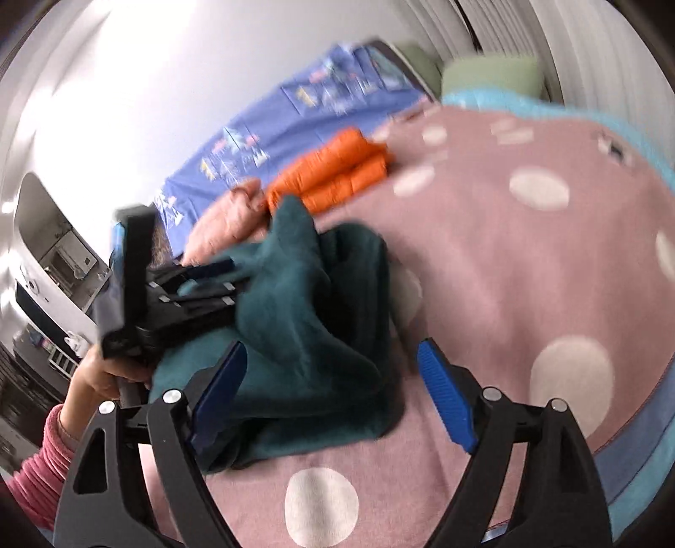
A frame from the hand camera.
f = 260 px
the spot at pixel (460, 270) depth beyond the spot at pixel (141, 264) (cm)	5.5
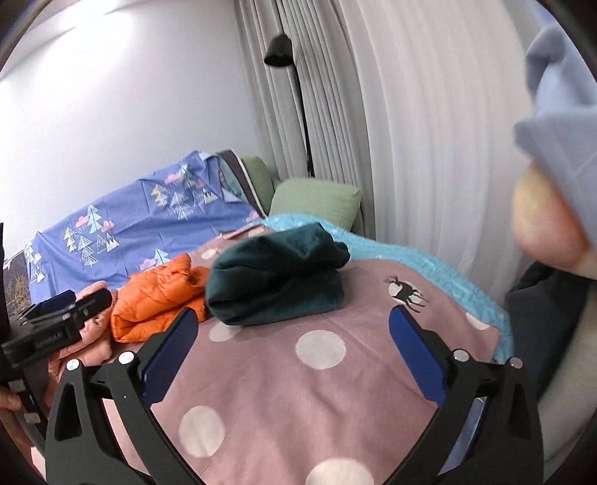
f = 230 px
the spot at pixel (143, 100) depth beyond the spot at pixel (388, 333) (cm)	68.0
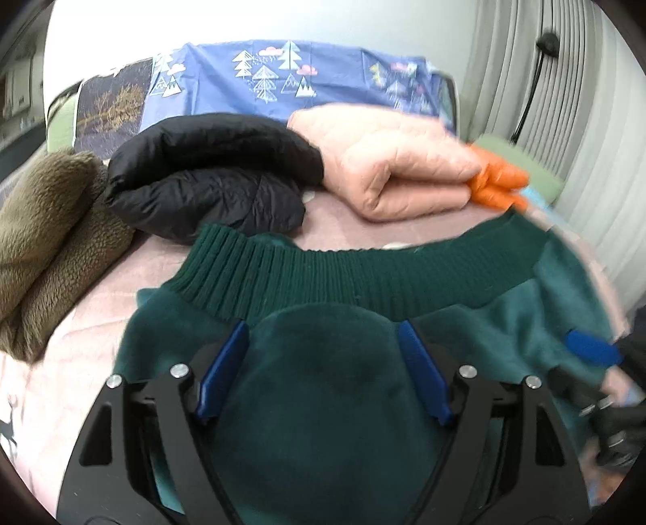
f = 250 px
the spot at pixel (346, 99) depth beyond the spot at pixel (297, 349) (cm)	74.9
